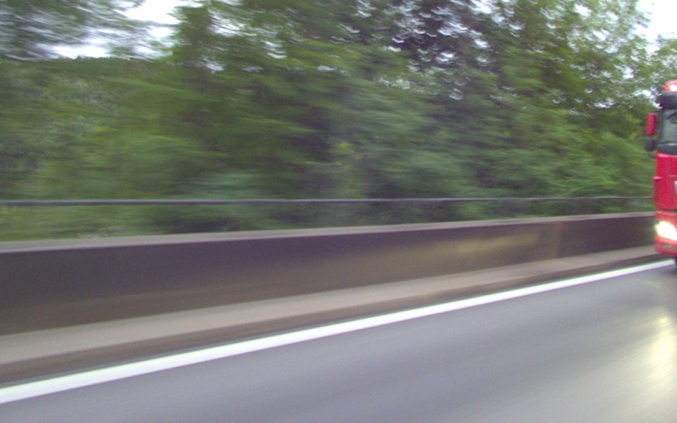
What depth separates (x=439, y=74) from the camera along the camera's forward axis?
29478 millimetres

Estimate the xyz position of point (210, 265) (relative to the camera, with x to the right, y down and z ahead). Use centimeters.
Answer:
(-134, 54, 596)

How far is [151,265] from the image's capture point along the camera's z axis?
5.59m

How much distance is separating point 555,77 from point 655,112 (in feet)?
85.0

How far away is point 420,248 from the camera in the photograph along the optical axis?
7879mm

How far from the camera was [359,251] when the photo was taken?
7214mm

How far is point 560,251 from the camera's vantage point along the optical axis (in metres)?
10.2

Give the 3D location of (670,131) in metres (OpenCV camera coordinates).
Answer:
(6.04, -1.40, 9.68)

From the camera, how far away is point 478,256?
8.72 m

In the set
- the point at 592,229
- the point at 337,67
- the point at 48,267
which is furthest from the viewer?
the point at 337,67

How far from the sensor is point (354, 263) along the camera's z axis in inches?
282

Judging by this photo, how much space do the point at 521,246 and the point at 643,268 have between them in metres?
2.53

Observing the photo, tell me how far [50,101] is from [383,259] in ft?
98.1

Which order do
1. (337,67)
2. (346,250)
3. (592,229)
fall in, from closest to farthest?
(346,250), (592,229), (337,67)

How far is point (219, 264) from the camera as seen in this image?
6039 mm

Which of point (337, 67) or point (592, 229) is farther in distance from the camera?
point (337, 67)

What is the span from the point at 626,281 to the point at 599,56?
35.4 meters

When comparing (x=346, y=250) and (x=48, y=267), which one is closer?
(x=48, y=267)

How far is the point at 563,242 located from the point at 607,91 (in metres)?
33.4

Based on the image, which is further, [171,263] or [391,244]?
[391,244]

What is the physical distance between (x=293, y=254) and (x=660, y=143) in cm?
765

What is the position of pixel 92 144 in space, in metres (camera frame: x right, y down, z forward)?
(-12.49, -3.31, 28.75)

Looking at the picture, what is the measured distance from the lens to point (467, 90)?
89.0ft
